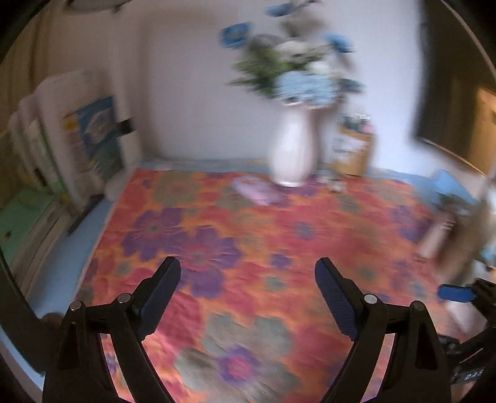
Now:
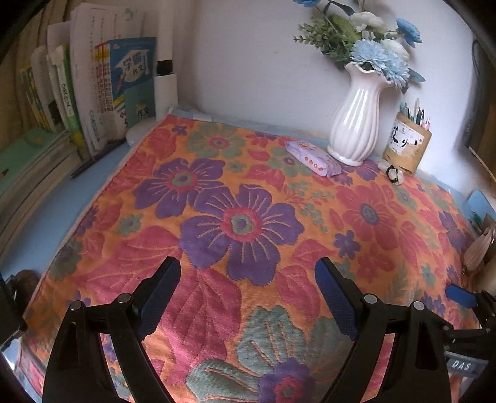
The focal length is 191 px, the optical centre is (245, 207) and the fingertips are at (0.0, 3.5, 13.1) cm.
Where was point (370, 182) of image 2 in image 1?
[311, 199]
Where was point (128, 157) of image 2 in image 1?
[111, 214]
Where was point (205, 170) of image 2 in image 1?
[169, 218]
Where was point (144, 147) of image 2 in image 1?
[122, 204]
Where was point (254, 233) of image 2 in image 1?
[207, 264]
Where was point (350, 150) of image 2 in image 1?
[290, 174]
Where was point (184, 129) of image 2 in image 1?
[150, 181]
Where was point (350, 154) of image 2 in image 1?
[290, 178]
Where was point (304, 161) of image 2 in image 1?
[246, 195]
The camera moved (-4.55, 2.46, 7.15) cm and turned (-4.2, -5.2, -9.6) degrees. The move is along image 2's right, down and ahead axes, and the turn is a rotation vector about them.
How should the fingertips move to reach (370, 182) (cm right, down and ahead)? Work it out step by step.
Match in image 1: (311, 199)
Lens distortion: too large to triangulate
Depth by eye ≈ 26.2 cm
Right of the camera ≈ 20.4 cm
Down from the camera ≈ -4.1 cm
Offset = (right, down, depth) - fingertips = (20.4, -4.1, 26.2) - (0.0, 3.5, 13.1) = (20.4, -7.6, 13.1) cm
Between the fingers? no
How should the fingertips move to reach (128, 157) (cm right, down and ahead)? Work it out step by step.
Match in image 1: (111, 214)
Lens distortion: too large to triangulate
Depth by eye ≈ 22.9 cm
Right of the camera ≈ -16.8 cm
Down from the camera ≈ -7.0 cm
Offset = (right, down, depth) - fingertips = (-16.8, -7.0, 22.9) - (0.0, 3.5, 13.1) = (-16.8, -10.5, 9.8) cm
Between the fingers? no
